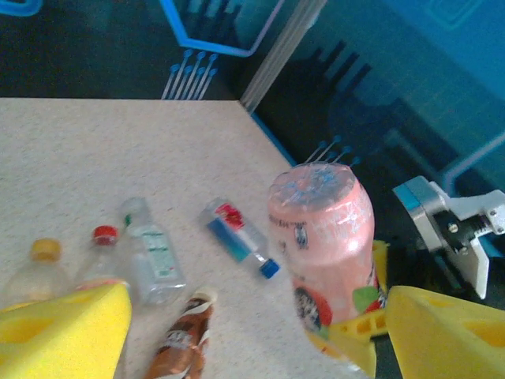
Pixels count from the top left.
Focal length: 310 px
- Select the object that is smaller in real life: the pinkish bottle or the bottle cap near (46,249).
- The bottle cap
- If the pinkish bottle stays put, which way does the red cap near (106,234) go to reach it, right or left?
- Right
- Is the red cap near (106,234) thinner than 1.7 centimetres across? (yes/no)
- No
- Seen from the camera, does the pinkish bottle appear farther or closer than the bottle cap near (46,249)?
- Closer
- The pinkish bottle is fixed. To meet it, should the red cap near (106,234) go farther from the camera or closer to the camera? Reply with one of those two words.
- Closer
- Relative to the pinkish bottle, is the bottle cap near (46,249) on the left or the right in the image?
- Left
